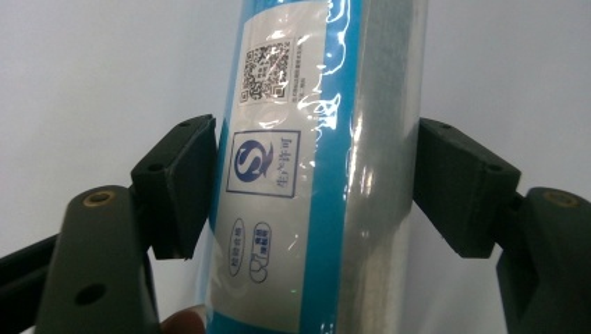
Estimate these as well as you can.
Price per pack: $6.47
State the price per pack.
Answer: $6.47
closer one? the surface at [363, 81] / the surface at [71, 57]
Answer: The surface at [363, 81].
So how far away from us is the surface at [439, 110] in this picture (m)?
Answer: 0.132 m.
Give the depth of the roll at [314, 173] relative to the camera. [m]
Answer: 0.067 m.
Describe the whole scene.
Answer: Two dark gripper jaws sit on either side of a plastic-wrapped, roughly cylindrical package with a blue, white and clear wrapper. The wrapper carries a QR code and some printed logos, and the background is a plain pale grey surface. A bit of what looks like a fingertip shows near the bottom edge.
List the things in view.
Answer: A plastic-wrapped package with a printed label, two dark gripper jaws, what looks like a fingertip, and a plain pale surface.
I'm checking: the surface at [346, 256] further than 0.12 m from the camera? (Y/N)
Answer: N.
